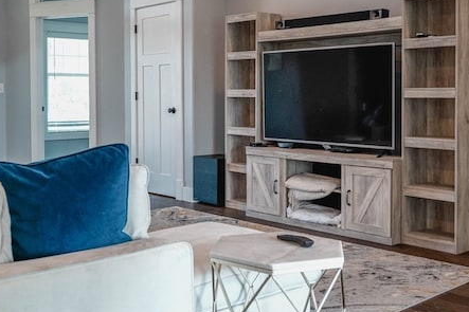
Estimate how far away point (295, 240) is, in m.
2.18
